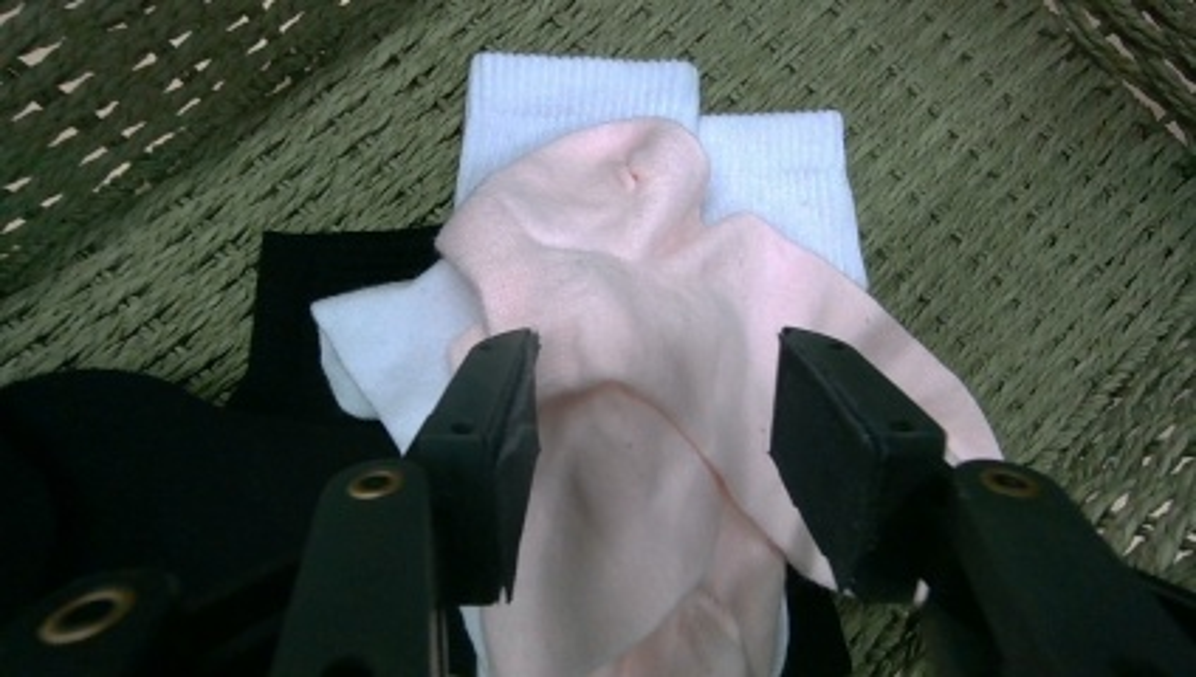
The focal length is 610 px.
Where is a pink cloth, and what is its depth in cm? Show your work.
Location: (658, 297)
Endpoints: (443, 230), (780, 583)
Size in the image = √((780 - 443)² + (583 - 230)²) = 488 px
Actual size ≈ 11.3 cm
Depth = focal length × actual size / size in the image = 610 × 11.3 / 488 = 14.1 cm
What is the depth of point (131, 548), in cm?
15.3
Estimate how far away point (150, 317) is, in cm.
17.3
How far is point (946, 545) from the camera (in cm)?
6.7
